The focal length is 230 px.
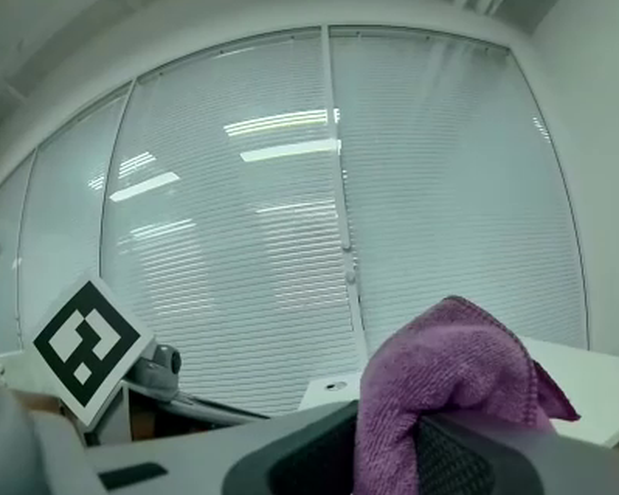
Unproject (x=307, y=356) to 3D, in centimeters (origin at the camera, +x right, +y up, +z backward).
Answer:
(-1.9, -37.3, -77.3)

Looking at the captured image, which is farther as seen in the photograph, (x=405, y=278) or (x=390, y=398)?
(x=405, y=278)

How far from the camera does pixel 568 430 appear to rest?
13.7 cm

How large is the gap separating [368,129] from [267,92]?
48.4cm

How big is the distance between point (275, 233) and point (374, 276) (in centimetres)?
38.6

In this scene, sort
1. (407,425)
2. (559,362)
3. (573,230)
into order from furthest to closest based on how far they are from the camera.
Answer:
(573,230)
(559,362)
(407,425)

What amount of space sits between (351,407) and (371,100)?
112.4cm

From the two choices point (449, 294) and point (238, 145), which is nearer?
point (449, 294)

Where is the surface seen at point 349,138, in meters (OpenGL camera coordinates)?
(0.142, 0.435, -0.901)

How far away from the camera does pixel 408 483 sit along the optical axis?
56 mm

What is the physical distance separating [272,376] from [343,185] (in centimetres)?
73.8

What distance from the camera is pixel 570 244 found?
26.00 inches

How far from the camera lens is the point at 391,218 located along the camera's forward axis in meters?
0.82

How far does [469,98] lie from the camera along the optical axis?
2.844ft

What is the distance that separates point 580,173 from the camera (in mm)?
601

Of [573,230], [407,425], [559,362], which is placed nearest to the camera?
[407,425]

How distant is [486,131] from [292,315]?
3.765 ft

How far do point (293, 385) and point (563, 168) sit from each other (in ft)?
5.17

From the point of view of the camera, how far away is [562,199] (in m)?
0.70

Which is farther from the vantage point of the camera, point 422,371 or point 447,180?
point 447,180

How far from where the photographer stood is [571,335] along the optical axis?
581mm

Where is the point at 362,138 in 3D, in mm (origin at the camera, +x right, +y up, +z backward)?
(190, 438, -894)

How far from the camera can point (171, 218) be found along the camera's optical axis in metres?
0.96
